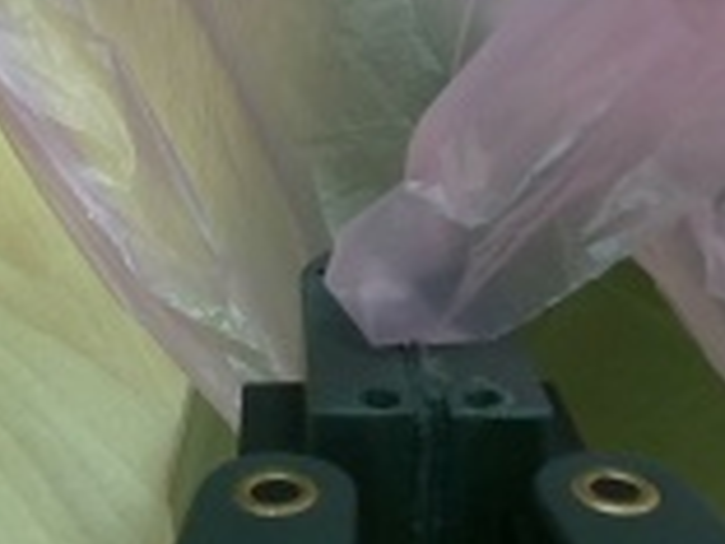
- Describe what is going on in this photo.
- A dark gripper reaches up from the bottom of the view, with its jaws close together. Thin, see-through plastic hangs over and around its tip, and pale yellowish and green surfaces show behind it.
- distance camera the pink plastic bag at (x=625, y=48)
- approx. 8.5 centimeters
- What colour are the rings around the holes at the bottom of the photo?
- Gold or brass
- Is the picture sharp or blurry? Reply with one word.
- Blurry
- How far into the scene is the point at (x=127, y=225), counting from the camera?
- approx. 13.3 centimeters
